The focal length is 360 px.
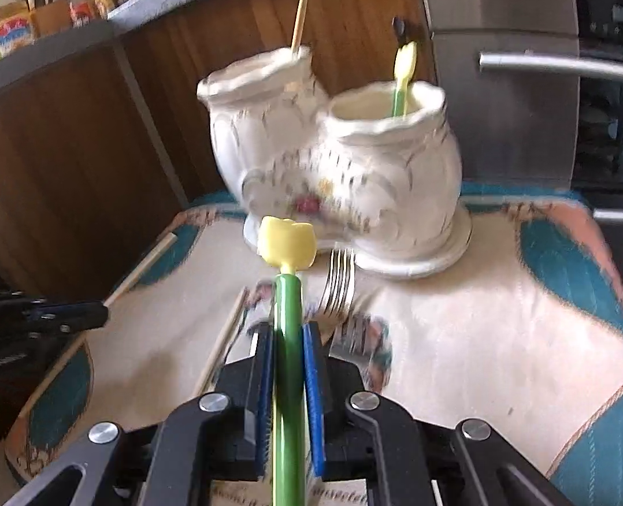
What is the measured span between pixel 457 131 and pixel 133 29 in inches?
19.76

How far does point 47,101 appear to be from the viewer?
1.196 ft

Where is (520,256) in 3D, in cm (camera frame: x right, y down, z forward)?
(15.7, 0.3, 23.2)

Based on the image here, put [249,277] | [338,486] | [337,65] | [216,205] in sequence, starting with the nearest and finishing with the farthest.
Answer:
[338,486] → [249,277] → [216,205] → [337,65]

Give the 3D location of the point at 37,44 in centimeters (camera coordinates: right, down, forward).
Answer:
(-35.9, -28.1, 30.5)

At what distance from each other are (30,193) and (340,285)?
417mm

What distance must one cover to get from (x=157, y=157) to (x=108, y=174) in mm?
119

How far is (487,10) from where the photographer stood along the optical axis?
312 mm

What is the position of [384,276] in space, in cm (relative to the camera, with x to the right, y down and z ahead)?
(5.3, 1.7, 25.6)

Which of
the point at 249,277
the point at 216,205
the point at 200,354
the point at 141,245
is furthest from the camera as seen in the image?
the point at 141,245

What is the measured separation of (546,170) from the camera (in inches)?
16.60

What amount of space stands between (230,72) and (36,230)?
349 millimetres

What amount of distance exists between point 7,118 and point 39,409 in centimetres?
36.2

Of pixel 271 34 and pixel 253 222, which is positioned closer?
pixel 253 222

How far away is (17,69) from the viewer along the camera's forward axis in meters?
0.29

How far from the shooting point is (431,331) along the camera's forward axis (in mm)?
210

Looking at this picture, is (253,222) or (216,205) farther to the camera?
(216,205)

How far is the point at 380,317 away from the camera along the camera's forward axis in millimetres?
230

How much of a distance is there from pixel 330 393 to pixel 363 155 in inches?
5.53

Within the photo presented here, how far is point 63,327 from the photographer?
0.19 meters

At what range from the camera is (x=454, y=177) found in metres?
0.20

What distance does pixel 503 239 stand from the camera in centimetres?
25.0

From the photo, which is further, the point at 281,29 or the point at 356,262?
the point at 281,29
